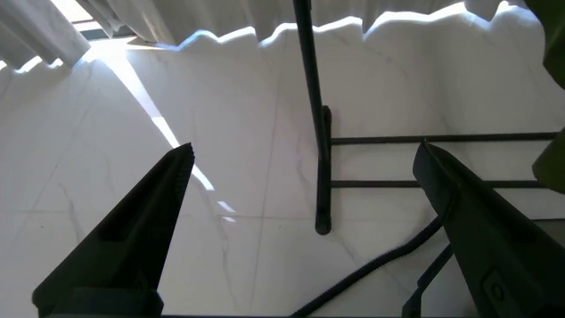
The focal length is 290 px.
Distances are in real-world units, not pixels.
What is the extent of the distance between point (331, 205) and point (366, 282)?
0.21m

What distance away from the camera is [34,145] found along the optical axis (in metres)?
1.10

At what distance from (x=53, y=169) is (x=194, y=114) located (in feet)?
1.79

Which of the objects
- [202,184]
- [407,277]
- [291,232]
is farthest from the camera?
[202,184]

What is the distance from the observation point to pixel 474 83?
912 mm

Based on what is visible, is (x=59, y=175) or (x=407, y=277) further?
(x=59, y=175)

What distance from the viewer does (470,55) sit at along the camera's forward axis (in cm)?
97.3

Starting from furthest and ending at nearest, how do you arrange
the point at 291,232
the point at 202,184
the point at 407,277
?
the point at 202,184
the point at 291,232
the point at 407,277

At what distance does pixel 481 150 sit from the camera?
79.3 cm

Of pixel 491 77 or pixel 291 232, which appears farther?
pixel 491 77

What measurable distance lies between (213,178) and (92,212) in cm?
40.1

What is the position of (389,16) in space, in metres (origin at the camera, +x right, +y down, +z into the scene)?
(0.418, -0.555, 1.122)

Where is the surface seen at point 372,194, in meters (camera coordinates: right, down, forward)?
(0.242, 0.096, 0.777)

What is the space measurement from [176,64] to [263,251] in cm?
87.9

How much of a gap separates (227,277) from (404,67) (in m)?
0.87

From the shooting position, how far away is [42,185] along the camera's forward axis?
99.0cm

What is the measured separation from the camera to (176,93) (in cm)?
112.1

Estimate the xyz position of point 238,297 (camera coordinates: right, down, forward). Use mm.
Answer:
(-107, 336, 700)

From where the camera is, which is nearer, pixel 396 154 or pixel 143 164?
pixel 396 154

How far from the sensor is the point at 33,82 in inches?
51.78

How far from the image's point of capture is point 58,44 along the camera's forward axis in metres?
1.25

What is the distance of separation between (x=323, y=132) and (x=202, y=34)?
2.843 feet

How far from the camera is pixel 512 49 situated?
0.96 metres
